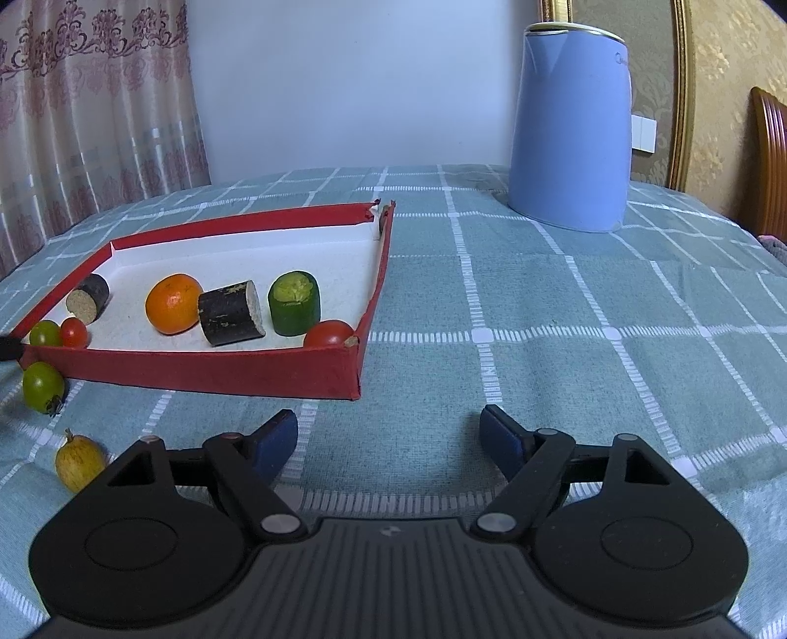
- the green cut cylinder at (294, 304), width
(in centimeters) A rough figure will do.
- It measures about 3 centimeters.
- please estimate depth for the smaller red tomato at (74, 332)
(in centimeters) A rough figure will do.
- Around 20 centimeters.
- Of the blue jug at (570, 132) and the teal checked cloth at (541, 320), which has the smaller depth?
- The teal checked cloth is nearer.
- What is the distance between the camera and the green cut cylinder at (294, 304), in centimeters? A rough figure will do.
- 20 centimeters or so.
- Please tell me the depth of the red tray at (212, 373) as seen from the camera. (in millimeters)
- About 168 millimeters from the camera.
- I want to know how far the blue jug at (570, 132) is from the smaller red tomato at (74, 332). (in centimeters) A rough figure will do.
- Roughly 47 centimeters.
